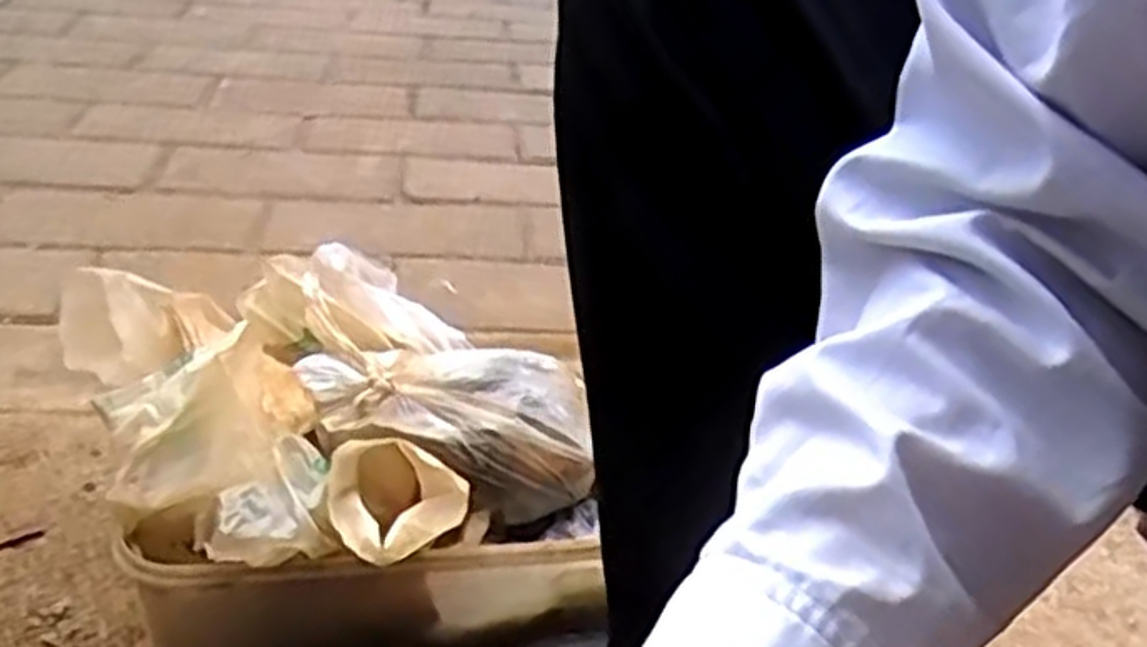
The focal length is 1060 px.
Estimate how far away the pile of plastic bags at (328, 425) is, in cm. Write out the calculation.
Edge pixels: (106, 428), (584, 381)
Real size: about 30.1 cm
Size in pixels = sqrt((584 - 106)^2 + (428 - 381)^2) = 480 px
Distance from the camera = focal length * real size / size in pixels = 1060 * 30.1 / 480 = 66.5 cm
